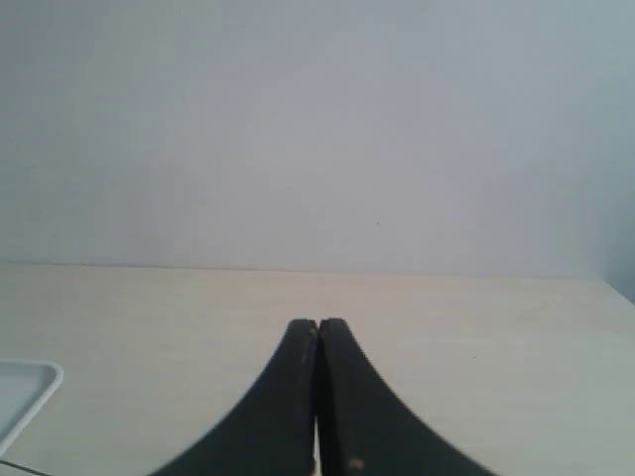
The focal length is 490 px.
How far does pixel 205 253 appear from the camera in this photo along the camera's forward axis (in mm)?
684

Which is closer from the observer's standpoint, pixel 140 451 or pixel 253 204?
pixel 140 451

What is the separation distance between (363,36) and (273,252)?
1.000 ft

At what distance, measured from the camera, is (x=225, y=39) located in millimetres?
580

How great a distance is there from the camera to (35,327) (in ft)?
1.76

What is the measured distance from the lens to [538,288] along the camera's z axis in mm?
678

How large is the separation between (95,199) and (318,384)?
63.7 cm

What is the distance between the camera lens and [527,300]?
0.64 metres

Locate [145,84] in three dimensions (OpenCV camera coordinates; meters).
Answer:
(-0.208, -0.163, 0.601)

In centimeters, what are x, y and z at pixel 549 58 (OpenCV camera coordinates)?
(27.5, -18.9, 58.1)

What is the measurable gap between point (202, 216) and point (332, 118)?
22.0 centimetres

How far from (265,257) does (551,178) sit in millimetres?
392

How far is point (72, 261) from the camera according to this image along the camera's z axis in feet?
2.27

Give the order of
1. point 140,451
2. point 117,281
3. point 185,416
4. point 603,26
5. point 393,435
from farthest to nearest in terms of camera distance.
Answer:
point 117,281, point 603,26, point 185,416, point 140,451, point 393,435

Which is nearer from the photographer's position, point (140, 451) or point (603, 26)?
point (140, 451)

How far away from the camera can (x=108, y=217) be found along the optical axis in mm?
667

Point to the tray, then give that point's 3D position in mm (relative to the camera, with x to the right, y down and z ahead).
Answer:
(25, 382), at (-265, 149, 450)

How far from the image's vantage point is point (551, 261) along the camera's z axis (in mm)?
681
